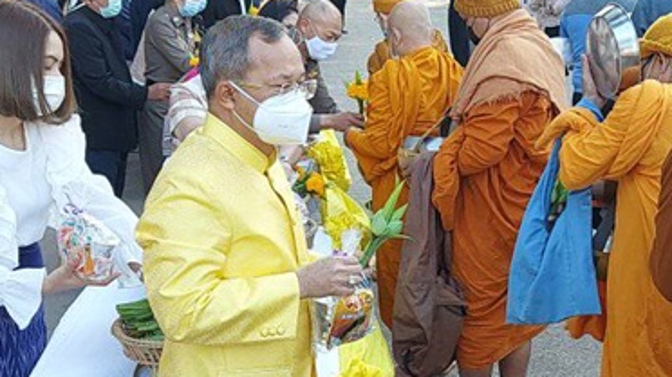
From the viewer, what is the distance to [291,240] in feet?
8.15

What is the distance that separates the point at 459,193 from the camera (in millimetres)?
4253

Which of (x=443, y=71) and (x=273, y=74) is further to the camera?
(x=443, y=71)

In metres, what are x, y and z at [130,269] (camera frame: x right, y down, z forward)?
(-0.58, 0.23, 3.17)

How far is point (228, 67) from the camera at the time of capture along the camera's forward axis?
2.46m

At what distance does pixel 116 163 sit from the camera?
7195 millimetres

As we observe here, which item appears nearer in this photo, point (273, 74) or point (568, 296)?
point (273, 74)

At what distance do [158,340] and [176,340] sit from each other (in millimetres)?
643

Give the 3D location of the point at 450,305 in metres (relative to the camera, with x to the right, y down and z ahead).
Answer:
(0.45, 0.47, 4.27)

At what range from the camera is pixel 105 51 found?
6688 mm

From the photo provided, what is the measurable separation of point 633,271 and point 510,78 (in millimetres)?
1125

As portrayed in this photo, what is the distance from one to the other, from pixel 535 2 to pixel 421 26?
31.0 ft

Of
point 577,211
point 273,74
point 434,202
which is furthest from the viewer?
point 434,202

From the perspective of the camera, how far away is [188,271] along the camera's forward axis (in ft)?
7.33

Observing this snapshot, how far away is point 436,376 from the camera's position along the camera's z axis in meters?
4.62

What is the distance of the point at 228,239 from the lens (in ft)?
7.57

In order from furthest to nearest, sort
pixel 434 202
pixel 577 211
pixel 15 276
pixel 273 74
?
pixel 434 202 > pixel 577 211 > pixel 15 276 > pixel 273 74

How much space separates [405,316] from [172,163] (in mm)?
2168

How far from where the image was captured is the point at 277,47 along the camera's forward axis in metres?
2.49

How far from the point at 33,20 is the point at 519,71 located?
1.79 m

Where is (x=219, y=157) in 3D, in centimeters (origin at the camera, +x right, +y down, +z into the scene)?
(-24, -6, 237)

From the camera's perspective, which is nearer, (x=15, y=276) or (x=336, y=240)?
(x=15, y=276)

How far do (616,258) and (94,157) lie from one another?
14.4 ft
